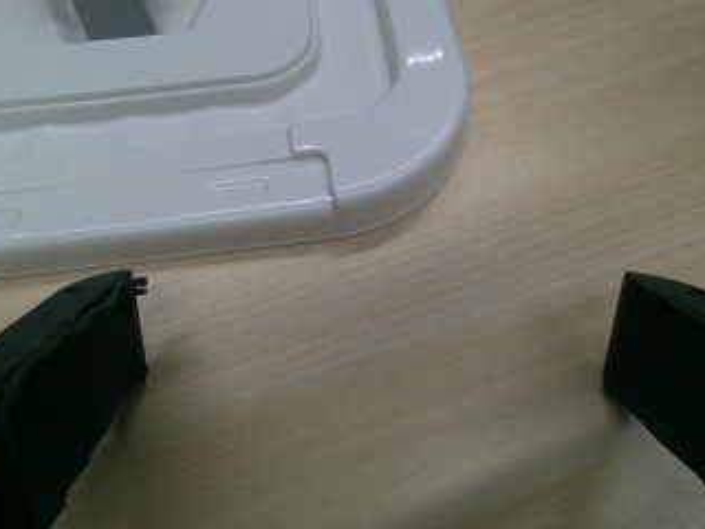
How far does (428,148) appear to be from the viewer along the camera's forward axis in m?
0.11

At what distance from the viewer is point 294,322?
0.10 meters

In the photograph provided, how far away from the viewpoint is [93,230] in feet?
0.33

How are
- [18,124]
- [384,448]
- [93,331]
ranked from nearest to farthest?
[93,331], [384,448], [18,124]

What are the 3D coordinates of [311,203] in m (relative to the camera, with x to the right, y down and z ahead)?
(-0.009, -0.013, 0.104)

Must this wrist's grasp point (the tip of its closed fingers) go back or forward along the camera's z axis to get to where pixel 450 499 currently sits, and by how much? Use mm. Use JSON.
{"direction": "back", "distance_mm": 24}

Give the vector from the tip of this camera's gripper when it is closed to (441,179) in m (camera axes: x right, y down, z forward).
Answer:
(0.016, -0.027, 0.003)

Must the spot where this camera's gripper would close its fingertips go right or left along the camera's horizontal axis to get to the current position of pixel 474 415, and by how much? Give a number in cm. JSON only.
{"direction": "right", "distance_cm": 1.9}

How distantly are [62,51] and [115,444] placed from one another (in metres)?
0.10

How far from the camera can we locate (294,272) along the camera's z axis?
10.8 cm

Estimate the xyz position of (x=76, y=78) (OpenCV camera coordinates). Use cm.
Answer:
(-6.9, -4.7, 11.5)

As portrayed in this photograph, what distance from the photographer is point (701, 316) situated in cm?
6.9

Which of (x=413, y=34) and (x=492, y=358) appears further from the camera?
(x=413, y=34)

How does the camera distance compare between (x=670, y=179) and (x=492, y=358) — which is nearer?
(x=492, y=358)

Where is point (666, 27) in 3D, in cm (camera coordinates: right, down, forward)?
(9.4, -7.1, 14.7)

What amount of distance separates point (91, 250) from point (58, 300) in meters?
0.04

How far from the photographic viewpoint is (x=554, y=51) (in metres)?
0.14

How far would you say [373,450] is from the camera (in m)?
0.09

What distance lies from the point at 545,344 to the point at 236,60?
0.10 meters

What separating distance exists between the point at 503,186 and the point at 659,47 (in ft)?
0.24

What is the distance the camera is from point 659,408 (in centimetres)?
7.7

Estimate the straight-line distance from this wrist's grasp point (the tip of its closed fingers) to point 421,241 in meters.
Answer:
0.02

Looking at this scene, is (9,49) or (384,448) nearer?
(384,448)

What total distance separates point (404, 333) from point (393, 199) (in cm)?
3.0

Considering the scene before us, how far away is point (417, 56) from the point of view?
0.12 metres

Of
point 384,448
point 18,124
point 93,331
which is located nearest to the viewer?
point 93,331

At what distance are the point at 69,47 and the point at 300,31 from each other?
0.197 ft
